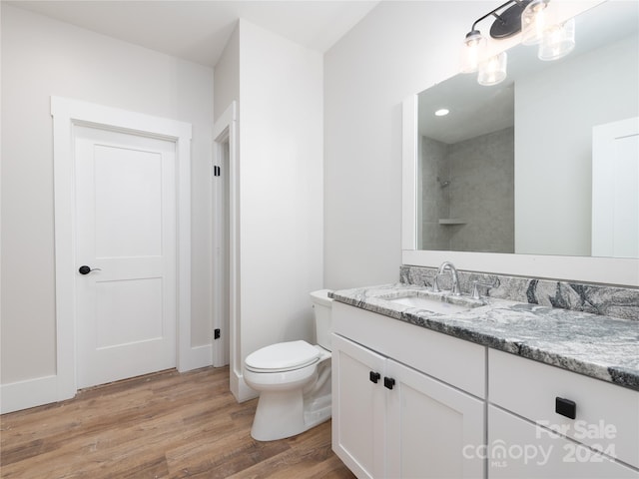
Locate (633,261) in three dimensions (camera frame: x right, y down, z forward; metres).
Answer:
(1.01, 0.07, 0.97)

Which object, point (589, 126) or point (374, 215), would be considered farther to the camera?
point (374, 215)

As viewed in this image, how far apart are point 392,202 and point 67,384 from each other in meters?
2.55

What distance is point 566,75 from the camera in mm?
1119

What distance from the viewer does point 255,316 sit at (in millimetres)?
2139

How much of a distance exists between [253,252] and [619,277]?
185 cm

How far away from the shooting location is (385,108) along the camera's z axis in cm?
186

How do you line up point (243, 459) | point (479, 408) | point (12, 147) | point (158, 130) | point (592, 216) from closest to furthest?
point (479, 408)
point (592, 216)
point (243, 459)
point (12, 147)
point (158, 130)

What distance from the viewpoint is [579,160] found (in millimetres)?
1085

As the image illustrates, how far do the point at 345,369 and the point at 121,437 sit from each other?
139cm

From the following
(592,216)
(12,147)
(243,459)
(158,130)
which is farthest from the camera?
(158,130)

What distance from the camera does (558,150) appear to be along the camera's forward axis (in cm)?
114

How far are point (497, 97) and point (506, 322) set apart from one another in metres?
1.01

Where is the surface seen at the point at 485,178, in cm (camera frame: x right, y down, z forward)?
(77, -29, 140)

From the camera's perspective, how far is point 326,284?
245 cm

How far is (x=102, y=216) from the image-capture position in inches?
91.1

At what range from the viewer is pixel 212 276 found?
2672 millimetres

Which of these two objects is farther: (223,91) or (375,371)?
(223,91)

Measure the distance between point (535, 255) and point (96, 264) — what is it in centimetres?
280

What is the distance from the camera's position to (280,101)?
7.41 ft

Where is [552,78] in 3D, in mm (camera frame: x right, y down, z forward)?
(896, -620, 1156)

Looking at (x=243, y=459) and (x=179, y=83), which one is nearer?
(x=243, y=459)

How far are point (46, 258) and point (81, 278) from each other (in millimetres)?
272
